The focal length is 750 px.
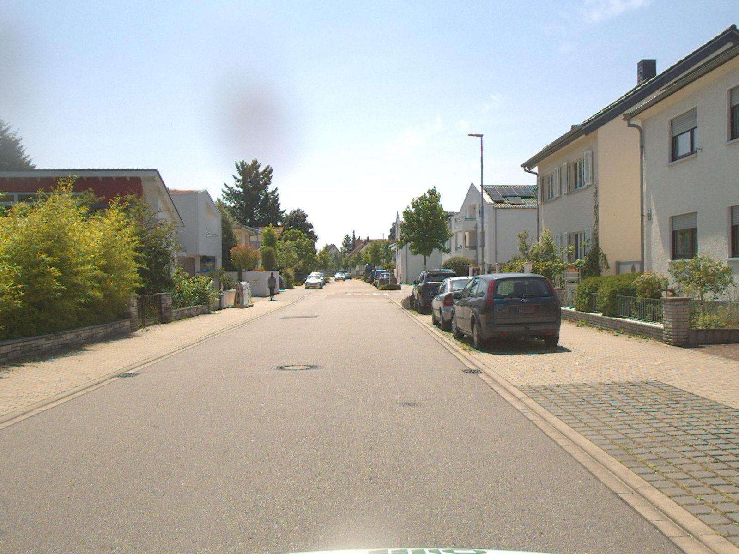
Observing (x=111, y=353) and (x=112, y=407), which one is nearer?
(x=112, y=407)

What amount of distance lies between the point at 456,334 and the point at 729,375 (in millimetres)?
7807

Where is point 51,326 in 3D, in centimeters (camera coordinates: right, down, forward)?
(-687, 103, 1633)

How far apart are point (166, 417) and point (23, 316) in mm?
7814

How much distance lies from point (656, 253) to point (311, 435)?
1884 centimetres

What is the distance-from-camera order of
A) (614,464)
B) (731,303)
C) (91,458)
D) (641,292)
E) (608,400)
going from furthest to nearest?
(731,303) > (641,292) > (608,400) > (91,458) > (614,464)

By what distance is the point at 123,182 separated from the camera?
123ft

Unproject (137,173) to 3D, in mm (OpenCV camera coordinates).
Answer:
(-11391, -4869, 36939)

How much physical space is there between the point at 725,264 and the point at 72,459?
17.0m

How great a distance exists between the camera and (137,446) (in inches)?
278

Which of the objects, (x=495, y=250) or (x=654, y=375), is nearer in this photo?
(x=654, y=375)

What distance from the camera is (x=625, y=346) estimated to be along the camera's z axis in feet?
50.3

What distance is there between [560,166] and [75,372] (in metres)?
25.8

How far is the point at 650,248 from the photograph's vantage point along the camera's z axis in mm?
23937

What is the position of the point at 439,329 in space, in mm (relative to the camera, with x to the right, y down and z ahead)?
(2086, 1520, 22373)

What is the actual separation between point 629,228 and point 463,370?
18.2m

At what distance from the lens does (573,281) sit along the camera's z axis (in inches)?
963

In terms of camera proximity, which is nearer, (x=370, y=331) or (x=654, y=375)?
(x=654, y=375)

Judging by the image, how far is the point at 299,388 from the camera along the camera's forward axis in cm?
1036

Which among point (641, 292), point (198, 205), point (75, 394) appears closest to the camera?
point (75, 394)

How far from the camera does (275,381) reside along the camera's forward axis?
1124 centimetres

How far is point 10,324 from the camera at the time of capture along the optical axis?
14.6 metres

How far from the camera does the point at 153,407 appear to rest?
934cm
